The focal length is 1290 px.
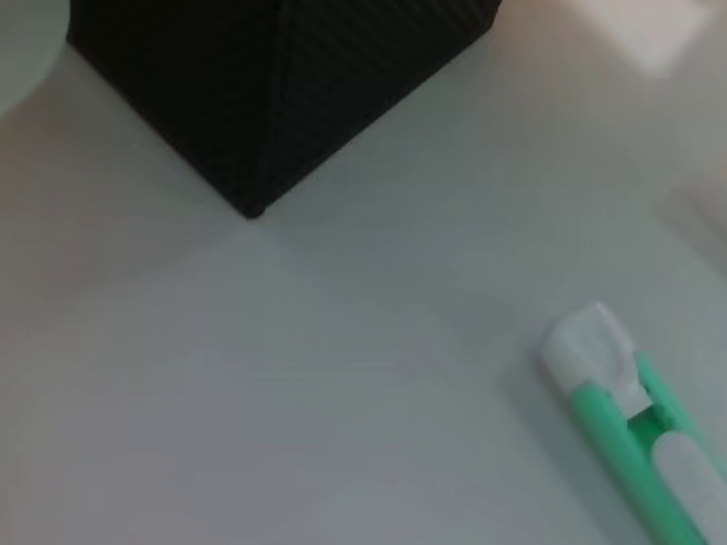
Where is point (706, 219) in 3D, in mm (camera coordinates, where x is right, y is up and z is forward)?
(70, 11, 261)

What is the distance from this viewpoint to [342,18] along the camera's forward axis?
203 millimetres

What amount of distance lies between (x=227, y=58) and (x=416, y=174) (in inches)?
2.44

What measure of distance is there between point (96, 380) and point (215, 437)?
2.4cm

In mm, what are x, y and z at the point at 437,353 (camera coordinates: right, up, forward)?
(14, -15, 243)

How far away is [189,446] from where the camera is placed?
0.231 m

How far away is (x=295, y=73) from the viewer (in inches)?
8.16

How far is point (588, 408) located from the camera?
23.2cm

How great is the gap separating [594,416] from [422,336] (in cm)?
3.5

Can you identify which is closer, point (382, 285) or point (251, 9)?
point (251, 9)

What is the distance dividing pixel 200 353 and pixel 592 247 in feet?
0.262

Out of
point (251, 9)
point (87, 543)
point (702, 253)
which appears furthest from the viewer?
point (702, 253)

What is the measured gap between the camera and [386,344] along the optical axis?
243 mm

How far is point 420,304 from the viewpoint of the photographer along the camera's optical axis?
0.247 meters

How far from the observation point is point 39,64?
0.199 meters

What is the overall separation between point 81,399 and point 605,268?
0.337ft

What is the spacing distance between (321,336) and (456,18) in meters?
0.067

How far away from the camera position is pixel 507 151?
26.3 centimetres

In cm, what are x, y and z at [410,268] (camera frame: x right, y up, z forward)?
(0.9, 0.1, 25.0)

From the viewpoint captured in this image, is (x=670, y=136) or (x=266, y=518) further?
(x=670, y=136)

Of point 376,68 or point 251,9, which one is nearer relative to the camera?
point 251,9

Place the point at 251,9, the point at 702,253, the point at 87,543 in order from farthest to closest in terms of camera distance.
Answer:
the point at 702,253 → the point at 87,543 → the point at 251,9

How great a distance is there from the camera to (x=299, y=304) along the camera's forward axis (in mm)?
244
